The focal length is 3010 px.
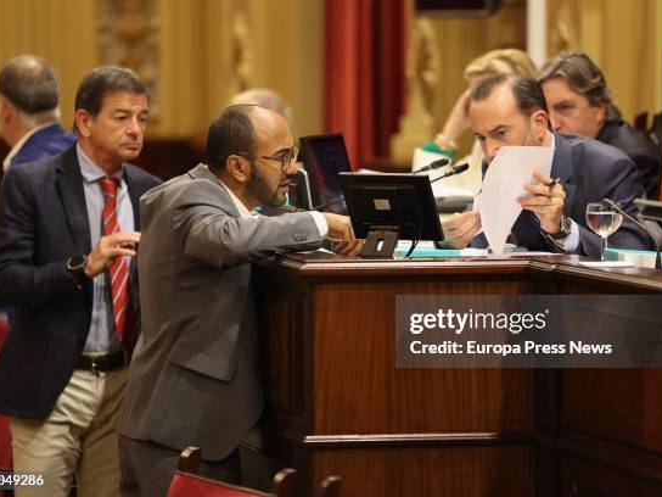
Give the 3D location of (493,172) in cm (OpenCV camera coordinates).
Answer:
(40, -19, 734)

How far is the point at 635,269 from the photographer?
263 inches

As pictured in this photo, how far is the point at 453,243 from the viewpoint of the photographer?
8063mm

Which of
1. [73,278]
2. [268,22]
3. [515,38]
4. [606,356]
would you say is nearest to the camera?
[606,356]

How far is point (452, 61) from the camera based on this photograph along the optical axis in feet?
51.3

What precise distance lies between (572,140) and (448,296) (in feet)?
6.00

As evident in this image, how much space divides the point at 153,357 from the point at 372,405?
0.64 m

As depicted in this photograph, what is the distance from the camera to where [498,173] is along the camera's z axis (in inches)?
288

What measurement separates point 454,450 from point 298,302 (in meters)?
0.50

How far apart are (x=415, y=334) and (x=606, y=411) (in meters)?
0.48

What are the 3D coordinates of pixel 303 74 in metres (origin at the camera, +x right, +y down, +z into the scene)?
(-0.18, -1.12, 19.44)

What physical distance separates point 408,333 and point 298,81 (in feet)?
41.4

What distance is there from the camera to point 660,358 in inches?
247

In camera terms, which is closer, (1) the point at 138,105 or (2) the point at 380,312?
(2) the point at 380,312

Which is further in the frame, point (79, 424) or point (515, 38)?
point (515, 38)

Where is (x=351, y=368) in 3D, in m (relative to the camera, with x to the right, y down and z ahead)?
(0.05, 0.27, 6.87)

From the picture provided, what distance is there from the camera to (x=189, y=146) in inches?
825

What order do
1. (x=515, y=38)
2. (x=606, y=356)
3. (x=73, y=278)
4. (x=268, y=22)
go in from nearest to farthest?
1. (x=606, y=356)
2. (x=73, y=278)
3. (x=515, y=38)
4. (x=268, y=22)

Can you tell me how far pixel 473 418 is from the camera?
699cm

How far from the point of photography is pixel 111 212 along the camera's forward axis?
8.53 metres

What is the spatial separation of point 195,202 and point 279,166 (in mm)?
319

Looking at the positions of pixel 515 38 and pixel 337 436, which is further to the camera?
pixel 515 38

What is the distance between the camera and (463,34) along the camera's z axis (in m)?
15.6
